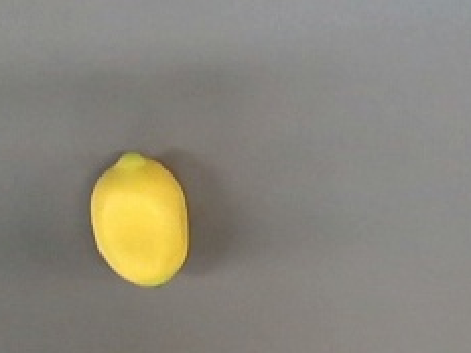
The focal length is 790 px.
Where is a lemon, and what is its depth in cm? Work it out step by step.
Position in the image: (137, 199)
Opposite edges: (140, 155), (140, 285)
Span in pixels = 285 − 155 = 130 px
Real span ≈ 8.5 cm
Distance from the camera = focal length × real span / span in pixels = 790 × 8.5 / 130 = 51.7 cm
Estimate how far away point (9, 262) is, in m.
0.565
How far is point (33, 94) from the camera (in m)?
0.529
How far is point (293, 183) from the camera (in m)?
0.549
